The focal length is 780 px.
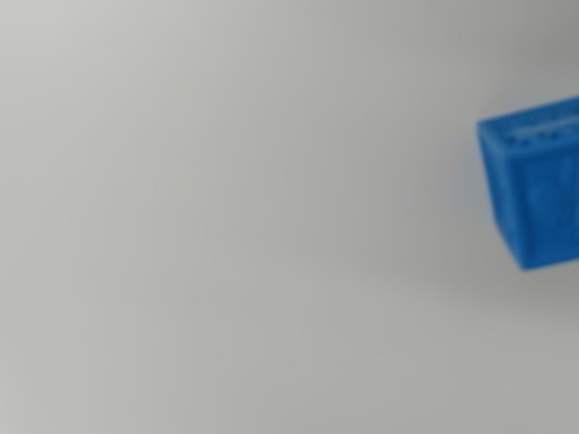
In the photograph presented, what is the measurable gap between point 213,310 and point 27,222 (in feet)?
0.329

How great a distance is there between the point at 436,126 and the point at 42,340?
8.87 inches

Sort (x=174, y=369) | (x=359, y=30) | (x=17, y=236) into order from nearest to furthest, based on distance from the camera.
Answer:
(x=359, y=30) < (x=17, y=236) < (x=174, y=369)

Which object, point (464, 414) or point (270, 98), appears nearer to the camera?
point (270, 98)

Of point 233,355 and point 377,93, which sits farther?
point 233,355

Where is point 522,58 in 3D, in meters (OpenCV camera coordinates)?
(0.106, -0.073, 0.353)

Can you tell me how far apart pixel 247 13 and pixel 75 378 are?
0.209 meters

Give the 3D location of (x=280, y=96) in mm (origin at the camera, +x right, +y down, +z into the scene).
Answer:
(-4, -56, 362)

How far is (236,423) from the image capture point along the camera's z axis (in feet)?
1.400

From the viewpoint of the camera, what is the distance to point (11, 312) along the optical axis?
405 millimetres

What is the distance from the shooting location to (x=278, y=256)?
1.284ft

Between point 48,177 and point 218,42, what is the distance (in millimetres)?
104

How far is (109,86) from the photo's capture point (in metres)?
0.362

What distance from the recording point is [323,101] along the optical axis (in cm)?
36.2

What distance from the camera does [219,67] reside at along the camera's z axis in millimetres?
358

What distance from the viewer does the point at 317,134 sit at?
36.8 cm

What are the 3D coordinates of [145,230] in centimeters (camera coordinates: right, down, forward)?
(-7.0, 0.6, 38.8)

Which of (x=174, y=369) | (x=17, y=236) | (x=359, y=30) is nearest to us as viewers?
(x=359, y=30)

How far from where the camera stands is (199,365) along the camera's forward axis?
0.414m

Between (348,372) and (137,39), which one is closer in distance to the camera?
(137,39)

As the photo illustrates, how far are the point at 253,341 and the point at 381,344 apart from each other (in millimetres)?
65

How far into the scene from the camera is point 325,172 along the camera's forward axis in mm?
375

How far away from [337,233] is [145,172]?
97 mm
